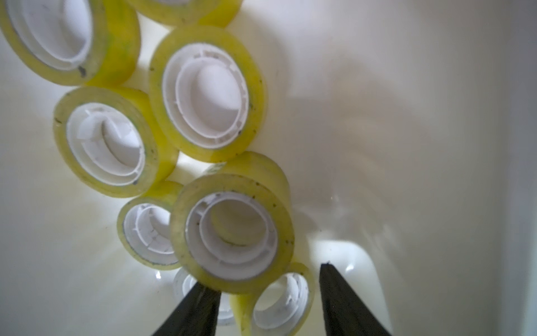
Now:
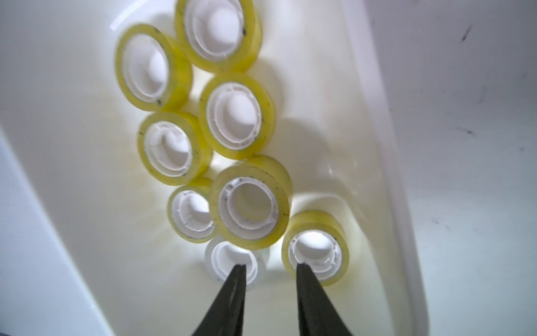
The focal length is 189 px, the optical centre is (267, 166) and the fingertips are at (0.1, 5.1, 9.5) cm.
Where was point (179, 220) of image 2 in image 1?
[138, 242]
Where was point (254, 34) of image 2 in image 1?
out of view
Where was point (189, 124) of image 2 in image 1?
[137, 108]
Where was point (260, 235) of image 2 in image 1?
[252, 273]
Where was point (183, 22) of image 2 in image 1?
out of view
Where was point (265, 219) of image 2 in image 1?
[259, 247]
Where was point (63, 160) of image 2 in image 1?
out of view
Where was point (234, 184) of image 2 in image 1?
[209, 201]
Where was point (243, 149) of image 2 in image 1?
[222, 147]
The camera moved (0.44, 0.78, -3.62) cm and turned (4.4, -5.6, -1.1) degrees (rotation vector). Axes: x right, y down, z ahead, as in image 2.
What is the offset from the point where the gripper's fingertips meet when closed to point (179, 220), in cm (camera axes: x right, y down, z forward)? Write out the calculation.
Same point in image 1: (138, 242)
Lens distortion: small
With the camera's turn undone = (138, 242) rotated by (-4.4, 5.6, 1.1) degrees = (158, 252)
Disparity in y = 252 - 220 = 32 px
Pixels from centre = 252 - 166 = 86 px
Depth = (focal length * move down - pixels from centre * move ahead) / disparity = (189 * 0.78 - 86 * (-3.62)) / 32 = (147.42 - (-311.32)) / 32 = 458.74 / 32 = 14.3 cm
Right of the camera ≈ -6.7 cm
Down from the camera ≈ 3.8 cm
From the fingertips = (right, down, depth) - fingertips = (-6.7, 3.8, 14.3) - (0.1, 5.1, 9.5) = (-6.8, -1.3, 4.8) cm
Between the fingers? no
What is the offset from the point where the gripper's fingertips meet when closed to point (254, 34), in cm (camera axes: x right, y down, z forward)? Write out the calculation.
Same point in image 1: out of view, so can't triangulate
Depth ≈ 10.5 cm
Right of the camera ≈ -0.7 cm
Down from the camera ≈ -6.9 cm
From the fingertips = (right, down, depth) - fingertips = (-0.7, -6.9, 10.5) - (0.1, 5.1, 9.5) = (-0.8, -12.0, 1.0) cm
Between the fingers? no
